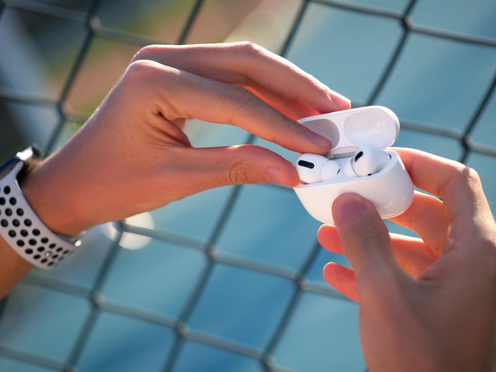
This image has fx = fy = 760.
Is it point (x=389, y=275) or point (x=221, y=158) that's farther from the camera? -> point (x=221, y=158)
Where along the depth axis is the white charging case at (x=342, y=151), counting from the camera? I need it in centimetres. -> roughly 40.4 centimetres
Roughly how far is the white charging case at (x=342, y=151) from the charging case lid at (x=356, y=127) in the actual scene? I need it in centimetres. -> roughly 1.5 centimetres
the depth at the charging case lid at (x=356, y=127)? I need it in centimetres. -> roughly 40.1 centimetres
